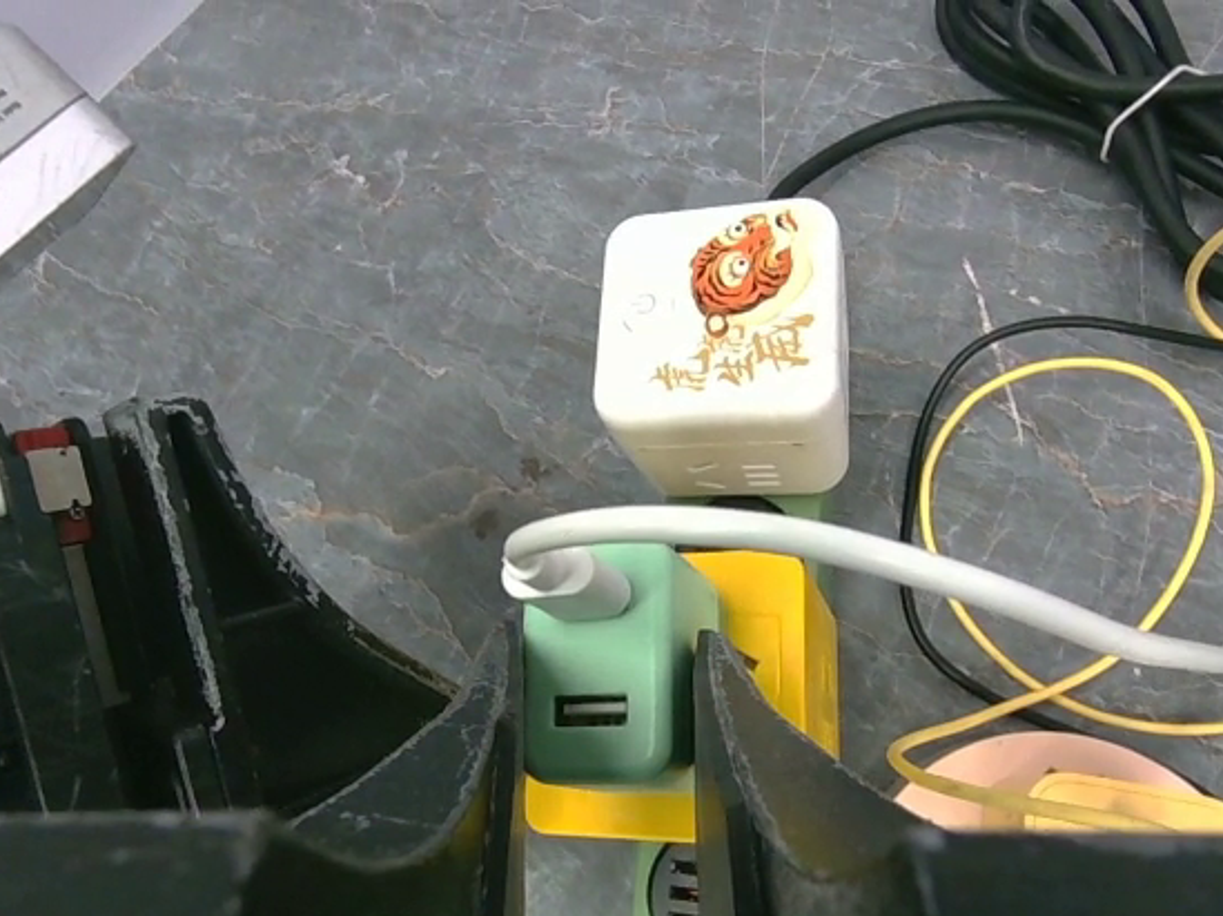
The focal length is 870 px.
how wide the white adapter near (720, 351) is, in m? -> 0.056 meters.
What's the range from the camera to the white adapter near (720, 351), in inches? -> 7.7 inches.
